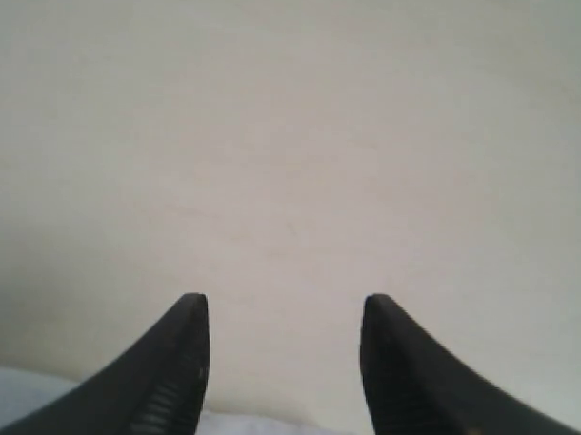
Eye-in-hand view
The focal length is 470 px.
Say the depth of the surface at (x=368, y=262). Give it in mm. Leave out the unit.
196

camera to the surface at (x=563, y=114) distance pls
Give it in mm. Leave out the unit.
258

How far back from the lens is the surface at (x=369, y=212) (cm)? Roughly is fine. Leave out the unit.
20

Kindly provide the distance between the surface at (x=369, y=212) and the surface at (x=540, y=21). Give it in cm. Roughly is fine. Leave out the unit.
18

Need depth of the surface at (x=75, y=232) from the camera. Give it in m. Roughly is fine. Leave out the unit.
0.17

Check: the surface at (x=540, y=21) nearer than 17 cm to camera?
no

